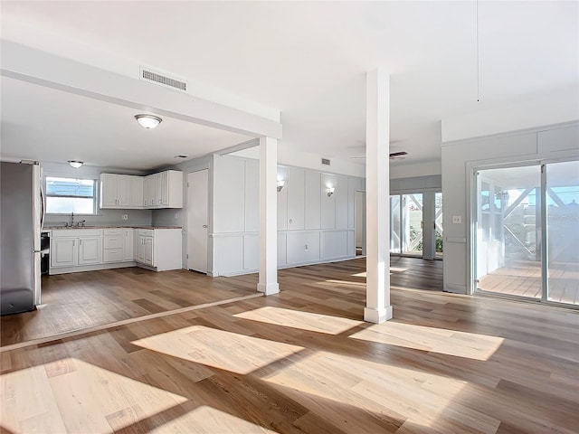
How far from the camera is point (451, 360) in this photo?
8.13ft

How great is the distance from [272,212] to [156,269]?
380 centimetres

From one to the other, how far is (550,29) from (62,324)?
5.62 m

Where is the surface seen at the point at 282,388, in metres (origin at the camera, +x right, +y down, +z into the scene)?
(-0.05, 1.17, 2.08)

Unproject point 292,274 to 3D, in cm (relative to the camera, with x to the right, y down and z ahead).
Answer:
(7, 123, 653)

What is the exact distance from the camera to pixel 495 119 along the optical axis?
14.9 ft

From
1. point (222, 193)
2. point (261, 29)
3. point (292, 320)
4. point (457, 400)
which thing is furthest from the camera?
point (222, 193)

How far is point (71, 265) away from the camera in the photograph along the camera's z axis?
22.4ft

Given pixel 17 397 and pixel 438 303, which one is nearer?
pixel 17 397

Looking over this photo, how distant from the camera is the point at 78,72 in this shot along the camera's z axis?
2.72m

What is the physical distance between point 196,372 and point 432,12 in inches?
133

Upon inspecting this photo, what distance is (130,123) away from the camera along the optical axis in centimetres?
456

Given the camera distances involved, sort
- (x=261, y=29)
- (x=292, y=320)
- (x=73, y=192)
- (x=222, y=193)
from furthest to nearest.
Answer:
1. (x=73, y=192)
2. (x=222, y=193)
3. (x=292, y=320)
4. (x=261, y=29)

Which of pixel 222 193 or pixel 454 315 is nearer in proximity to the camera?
pixel 454 315

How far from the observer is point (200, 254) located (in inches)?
265

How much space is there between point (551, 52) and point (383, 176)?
202 cm

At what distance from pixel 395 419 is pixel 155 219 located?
326 inches

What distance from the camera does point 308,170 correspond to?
7941 mm

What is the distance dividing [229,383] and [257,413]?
1.33ft

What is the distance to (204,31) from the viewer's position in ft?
8.72

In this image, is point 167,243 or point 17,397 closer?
point 17,397

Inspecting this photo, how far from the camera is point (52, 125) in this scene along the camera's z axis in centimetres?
464

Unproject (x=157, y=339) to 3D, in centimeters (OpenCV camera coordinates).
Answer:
(-127, 118, 294)
